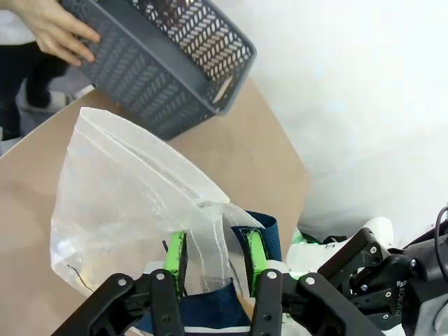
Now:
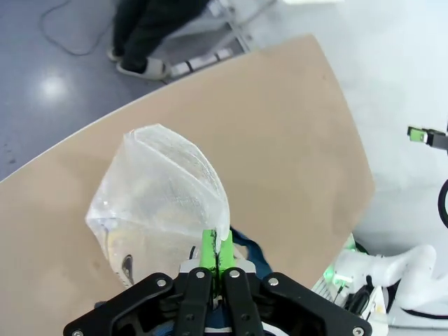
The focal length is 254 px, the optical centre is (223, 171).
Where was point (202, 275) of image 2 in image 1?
on the gripper
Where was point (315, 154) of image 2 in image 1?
[235, 158]
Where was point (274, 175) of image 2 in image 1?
hidden
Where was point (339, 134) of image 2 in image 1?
[258, 129]
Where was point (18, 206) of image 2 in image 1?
out of view
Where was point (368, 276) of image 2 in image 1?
hidden
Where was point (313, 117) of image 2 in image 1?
[224, 118]
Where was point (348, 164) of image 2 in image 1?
[274, 160]
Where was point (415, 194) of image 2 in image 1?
[351, 169]
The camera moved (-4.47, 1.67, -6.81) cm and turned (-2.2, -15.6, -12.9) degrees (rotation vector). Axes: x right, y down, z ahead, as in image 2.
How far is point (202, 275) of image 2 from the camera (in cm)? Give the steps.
Match in image 1: it moves with the camera, so can't triangulate
Depth: about 10.5 cm
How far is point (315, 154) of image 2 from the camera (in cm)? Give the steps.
Match in image 1: (235, 158)
Lens distortion: small
With the camera's turn undone = (235, 158) rotated by (2.2, 15.6, 12.9) degrees = (311, 159)
Disparity in y = 159 - 154 = 5 px, too small to triangulate
Depth: about 63.1 cm
